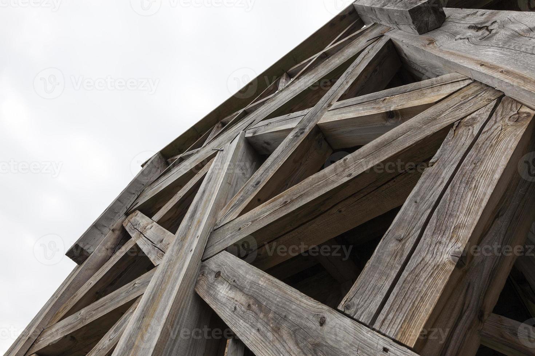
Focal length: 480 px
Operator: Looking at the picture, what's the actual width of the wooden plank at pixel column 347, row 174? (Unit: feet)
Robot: 0.6
